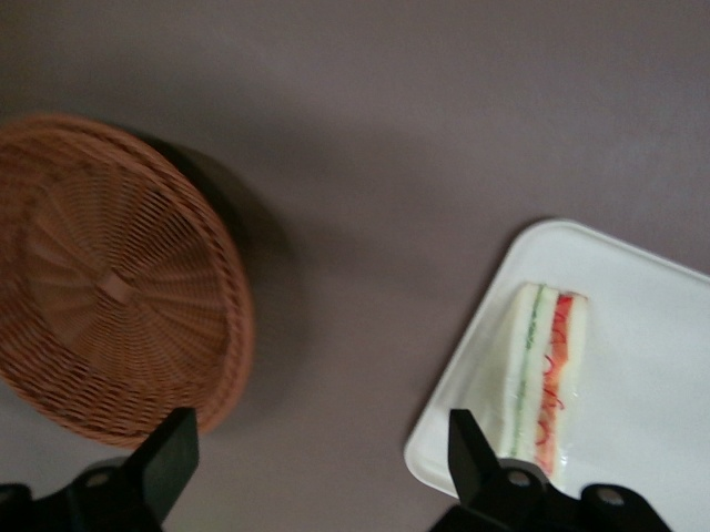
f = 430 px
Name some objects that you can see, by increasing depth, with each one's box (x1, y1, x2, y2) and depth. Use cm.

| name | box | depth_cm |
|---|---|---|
| wrapped sandwich | [465, 284, 587, 485] | 33.7 |
| white tray | [405, 221, 710, 532] | 34.5 |
| brown wicker basket | [0, 115, 253, 447] | 39.4 |

